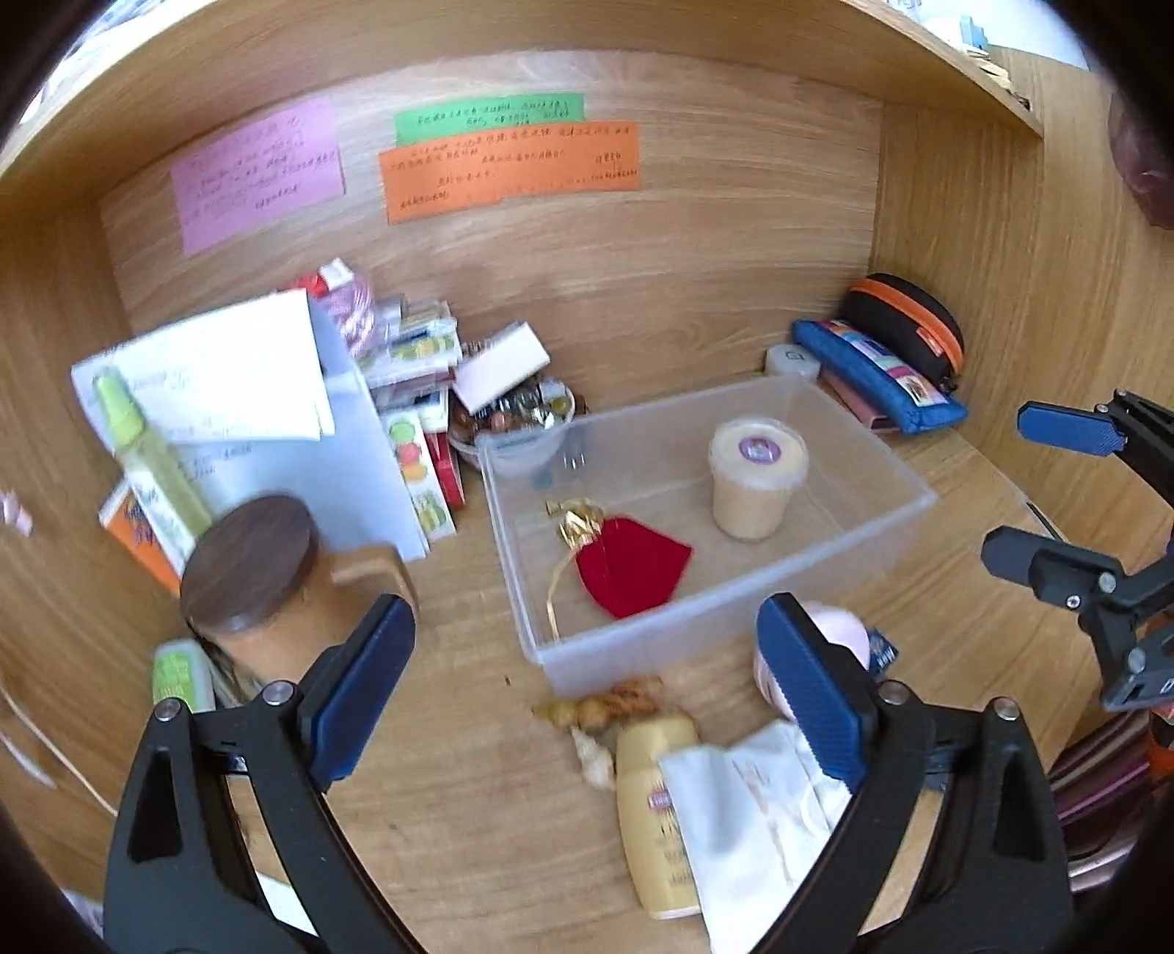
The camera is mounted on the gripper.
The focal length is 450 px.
**Question:** Towing the brown lidded mug and the red velvet pouch away from the lens together, is the brown lidded mug the trailing one?
**Answer:** yes

**Question:** For a person standing opposite the camera and facing it, which side of the yellow bottle near x=657, y=808 is the brown lidded mug on from their point of view, left or right?
**Answer:** right

**Question:** If the camera focused exactly on the yellow bottle near x=657, y=808, would the red velvet pouch be blurred because it lies in front of the focus or behind the focus?
**Answer:** behind the focus

**Question:** If this image were projected onto a see-through screen, is the brown lidded mug on the left or right for viewers behind the screen?
**Answer:** right

**Question:** If the camera had to dodge the white file holder near x=309, y=456, which way should it dodge, left or right?
**Answer:** right

